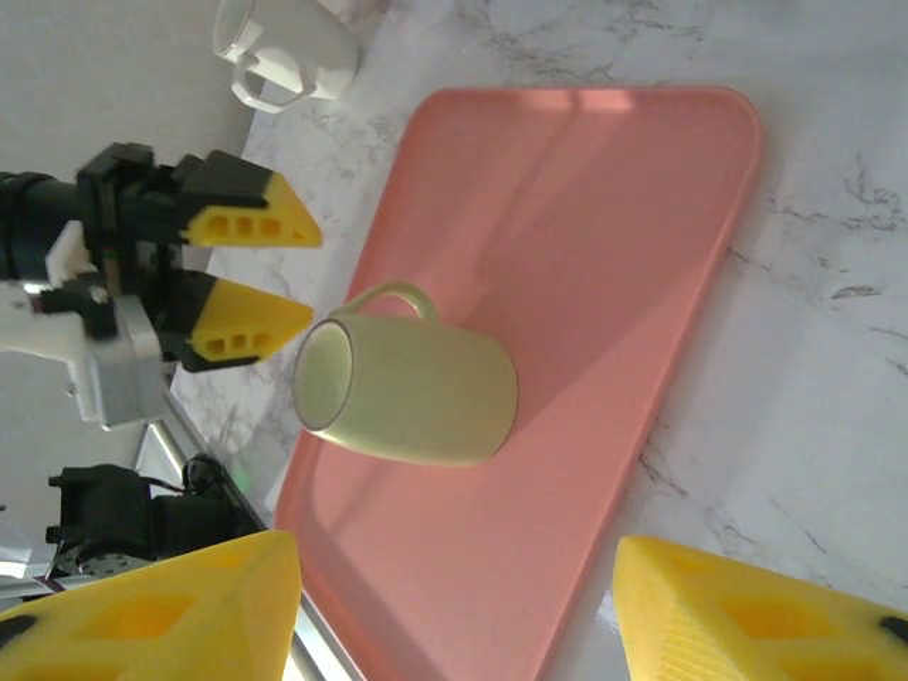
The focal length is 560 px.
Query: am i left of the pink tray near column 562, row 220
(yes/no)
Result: Yes.
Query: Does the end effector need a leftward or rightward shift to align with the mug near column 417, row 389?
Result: Left.
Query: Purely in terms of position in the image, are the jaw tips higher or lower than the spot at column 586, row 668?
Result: Higher.
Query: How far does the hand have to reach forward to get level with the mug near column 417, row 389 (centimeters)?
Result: 17.2 centimeters.
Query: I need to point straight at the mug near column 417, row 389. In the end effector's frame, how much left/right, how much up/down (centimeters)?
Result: Left 2.0 centimeters, then down 6.3 centimeters.
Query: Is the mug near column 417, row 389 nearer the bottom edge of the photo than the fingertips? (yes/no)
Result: No.
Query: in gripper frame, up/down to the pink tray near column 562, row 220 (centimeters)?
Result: Up 0.4 centimeters.
